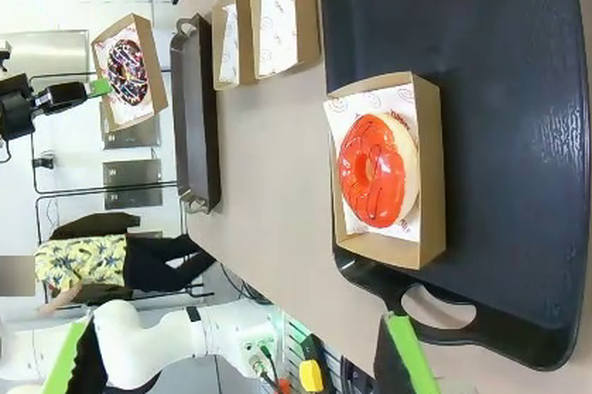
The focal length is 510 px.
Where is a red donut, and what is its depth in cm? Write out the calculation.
Location: (377, 151)
Opposite edges: (373, 115), (384, 226)
Size in the image = √((384 − 373)² + (226 − 115)²) = 112 px
Real size ≈ 9.0 cm
Distance = focal length × real size ÷ size in the image = 510 × 9.0 ÷ 112 = 41.0 cm
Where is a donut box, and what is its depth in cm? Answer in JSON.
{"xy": [123, 50], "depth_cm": 67.2}
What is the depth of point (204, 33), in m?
0.949
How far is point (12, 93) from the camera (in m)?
0.653
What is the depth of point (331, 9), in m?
0.470
